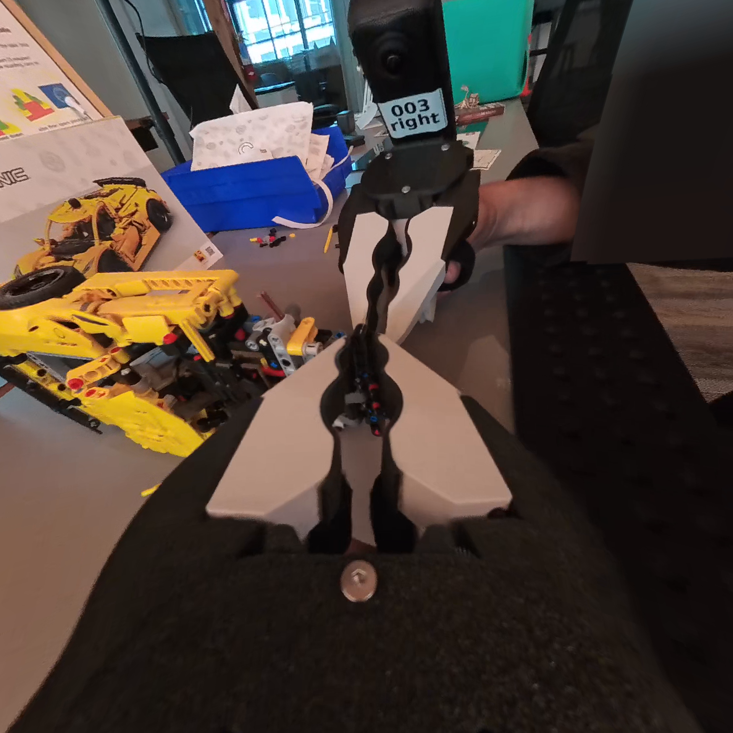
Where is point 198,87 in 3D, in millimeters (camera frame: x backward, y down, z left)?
(-1138, -1034, 623)

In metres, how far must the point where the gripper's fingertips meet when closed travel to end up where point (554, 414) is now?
0.124

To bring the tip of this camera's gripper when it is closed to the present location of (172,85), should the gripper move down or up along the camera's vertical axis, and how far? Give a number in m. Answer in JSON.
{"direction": "up", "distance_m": 0.944}

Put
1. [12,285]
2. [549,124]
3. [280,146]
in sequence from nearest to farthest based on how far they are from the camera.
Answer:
1. [12,285]
2. [280,146]
3. [549,124]

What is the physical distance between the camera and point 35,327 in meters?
0.168

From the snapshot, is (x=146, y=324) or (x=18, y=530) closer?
(x=146, y=324)

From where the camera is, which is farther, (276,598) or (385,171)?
(385,171)

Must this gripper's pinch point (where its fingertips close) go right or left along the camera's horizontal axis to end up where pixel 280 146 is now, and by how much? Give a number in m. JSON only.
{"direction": "left", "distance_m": 0.156}

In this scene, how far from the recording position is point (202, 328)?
0.485 ft

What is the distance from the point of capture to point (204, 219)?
57.3 centimetres

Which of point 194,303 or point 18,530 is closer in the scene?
point 194,303

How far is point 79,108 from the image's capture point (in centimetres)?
38.0

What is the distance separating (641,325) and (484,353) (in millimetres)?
107

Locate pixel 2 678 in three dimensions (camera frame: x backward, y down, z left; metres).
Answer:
(-0.154, 0.156, 0.182)

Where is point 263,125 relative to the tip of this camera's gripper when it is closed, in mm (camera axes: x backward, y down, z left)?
(-416, -431, 190)

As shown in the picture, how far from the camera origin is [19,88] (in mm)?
342

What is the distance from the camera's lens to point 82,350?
165 millimetres

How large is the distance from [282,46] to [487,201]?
7.007 meters

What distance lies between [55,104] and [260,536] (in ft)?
1.899

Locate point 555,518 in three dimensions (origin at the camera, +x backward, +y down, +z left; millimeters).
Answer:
(-63, 31, -38)

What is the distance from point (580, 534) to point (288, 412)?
0.240ft

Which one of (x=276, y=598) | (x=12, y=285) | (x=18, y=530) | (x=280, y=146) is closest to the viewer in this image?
(x=276, y=598)

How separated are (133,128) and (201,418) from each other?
2.332m

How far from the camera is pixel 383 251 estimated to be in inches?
7.94

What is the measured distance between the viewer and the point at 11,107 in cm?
33.3

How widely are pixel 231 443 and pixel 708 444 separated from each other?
22.4 centimetres

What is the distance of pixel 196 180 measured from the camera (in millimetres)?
513
